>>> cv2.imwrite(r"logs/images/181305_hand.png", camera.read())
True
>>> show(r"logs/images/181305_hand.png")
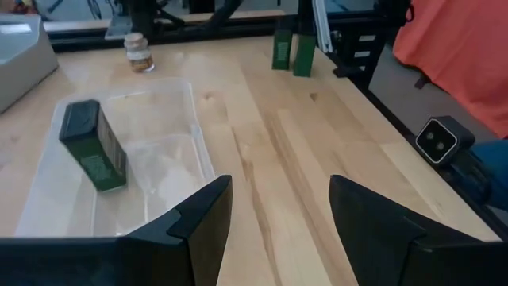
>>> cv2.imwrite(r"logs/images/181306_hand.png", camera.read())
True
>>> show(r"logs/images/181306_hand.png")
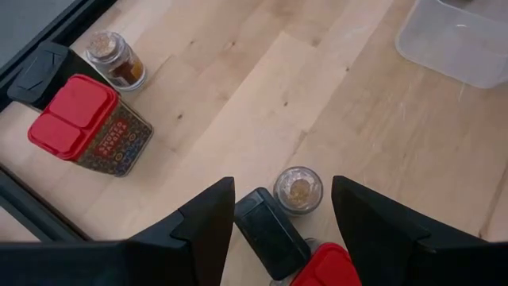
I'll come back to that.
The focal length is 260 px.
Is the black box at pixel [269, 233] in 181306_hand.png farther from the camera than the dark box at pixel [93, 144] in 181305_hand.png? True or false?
False.
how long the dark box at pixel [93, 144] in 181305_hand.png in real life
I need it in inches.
3.8
